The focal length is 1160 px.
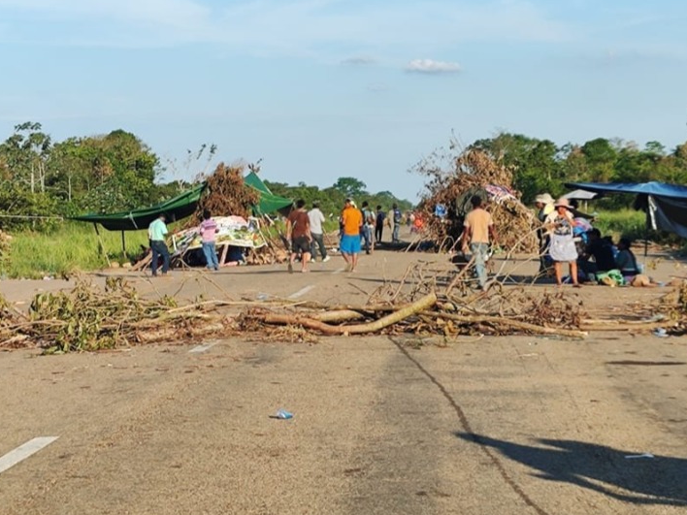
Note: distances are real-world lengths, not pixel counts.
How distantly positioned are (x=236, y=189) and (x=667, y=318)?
24481 millimetres

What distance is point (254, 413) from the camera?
939 centimetres

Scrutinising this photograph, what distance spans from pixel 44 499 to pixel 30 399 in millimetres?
3935

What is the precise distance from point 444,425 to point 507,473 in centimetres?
162

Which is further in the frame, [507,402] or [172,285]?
[172,285]

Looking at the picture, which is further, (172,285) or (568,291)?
(172,285)

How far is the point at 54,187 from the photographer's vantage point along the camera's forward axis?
182ft

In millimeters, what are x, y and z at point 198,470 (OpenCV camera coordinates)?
(-922, 1356, 7326)

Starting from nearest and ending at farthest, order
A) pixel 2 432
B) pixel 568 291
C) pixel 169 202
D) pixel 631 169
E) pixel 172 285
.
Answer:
pixel 2 432 → pixel 568 291 → pixel 172 285 → pixel 169 202 → pixel 631 169

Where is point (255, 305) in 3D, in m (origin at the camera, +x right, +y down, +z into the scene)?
(-1.19, 0.66, 15.59)

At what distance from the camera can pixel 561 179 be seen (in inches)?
3018

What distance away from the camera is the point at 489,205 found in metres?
37.3

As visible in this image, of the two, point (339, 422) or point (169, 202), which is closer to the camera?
point (339, 422)

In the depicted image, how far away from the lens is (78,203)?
50.5 meters

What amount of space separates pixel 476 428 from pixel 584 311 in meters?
8.77

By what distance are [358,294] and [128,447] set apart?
12.9 m

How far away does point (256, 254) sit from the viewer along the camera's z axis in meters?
38.3

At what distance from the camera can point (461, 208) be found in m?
32.8

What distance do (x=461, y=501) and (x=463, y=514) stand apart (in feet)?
0.86

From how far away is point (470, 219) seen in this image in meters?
21.2

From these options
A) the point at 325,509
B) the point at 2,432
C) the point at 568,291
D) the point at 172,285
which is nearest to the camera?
the point at 325,509

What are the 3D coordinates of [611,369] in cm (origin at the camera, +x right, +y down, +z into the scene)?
(274, 114, 1192)

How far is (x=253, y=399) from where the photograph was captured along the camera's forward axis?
10.1 m
